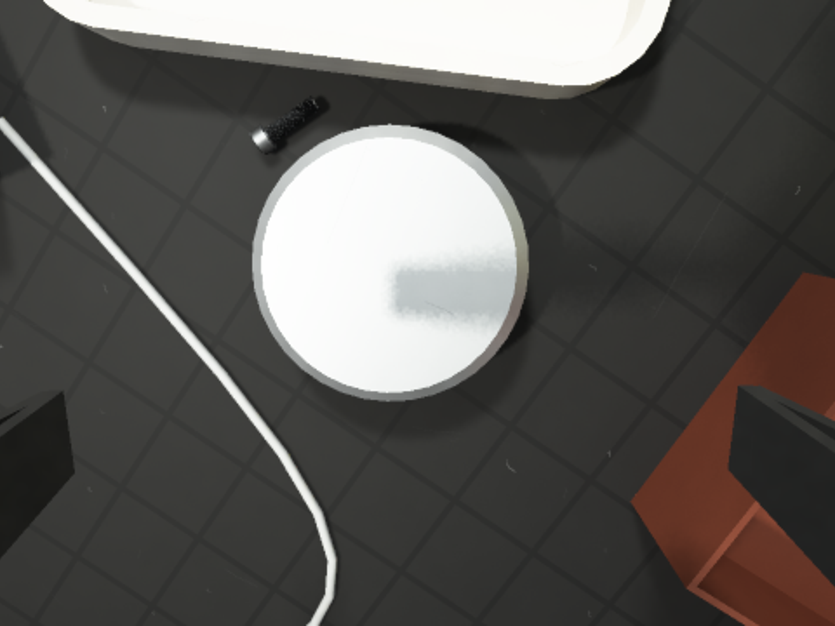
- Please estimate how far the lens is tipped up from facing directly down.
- Roughly 10°
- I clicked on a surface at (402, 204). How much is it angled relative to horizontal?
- Roughly 0°
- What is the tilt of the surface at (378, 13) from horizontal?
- Roughly 0°
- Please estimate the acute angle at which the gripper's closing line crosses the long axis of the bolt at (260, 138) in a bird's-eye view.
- Roughly 33°
